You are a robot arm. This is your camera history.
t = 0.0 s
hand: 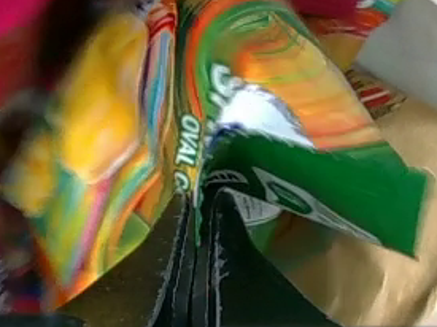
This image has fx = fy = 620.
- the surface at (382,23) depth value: 0.22 m
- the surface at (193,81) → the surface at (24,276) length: 0.12 m
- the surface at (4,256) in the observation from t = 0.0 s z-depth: 0.21 m
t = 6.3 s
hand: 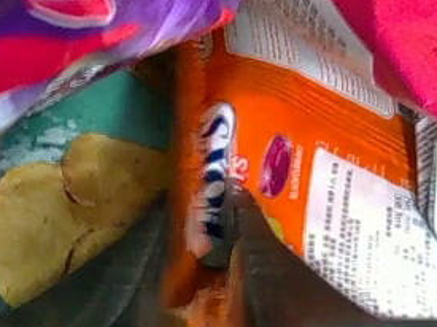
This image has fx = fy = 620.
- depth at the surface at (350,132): 0.16 m
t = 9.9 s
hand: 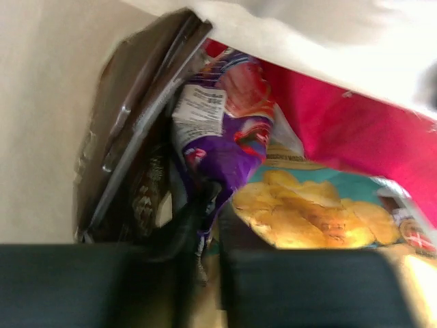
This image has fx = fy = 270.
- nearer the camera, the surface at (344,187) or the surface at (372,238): The surface at (372,238)
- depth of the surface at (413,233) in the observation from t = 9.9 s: 0.18 m
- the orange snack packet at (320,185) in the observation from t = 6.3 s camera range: 0.15 m
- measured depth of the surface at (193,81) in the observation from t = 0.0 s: 0.14 m
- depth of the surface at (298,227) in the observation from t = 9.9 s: 0.19 m
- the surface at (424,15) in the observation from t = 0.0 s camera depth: 0.21 m
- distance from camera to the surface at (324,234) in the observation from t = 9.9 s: 0.18 m
